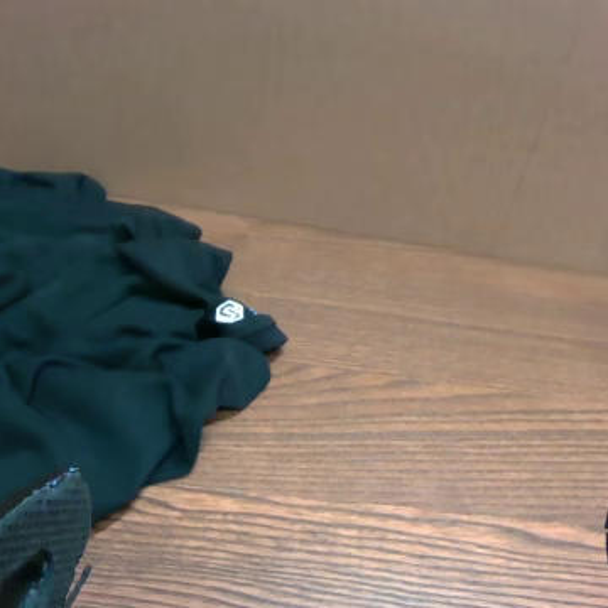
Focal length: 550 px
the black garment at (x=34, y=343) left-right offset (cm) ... 18.7 left
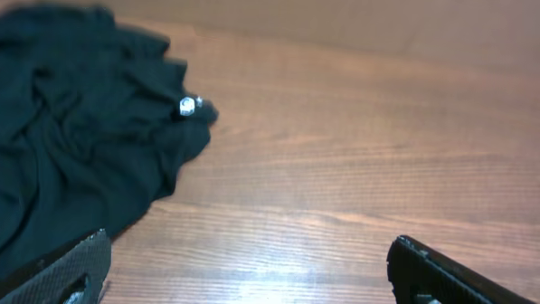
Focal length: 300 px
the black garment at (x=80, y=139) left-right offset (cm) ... 19.1 left
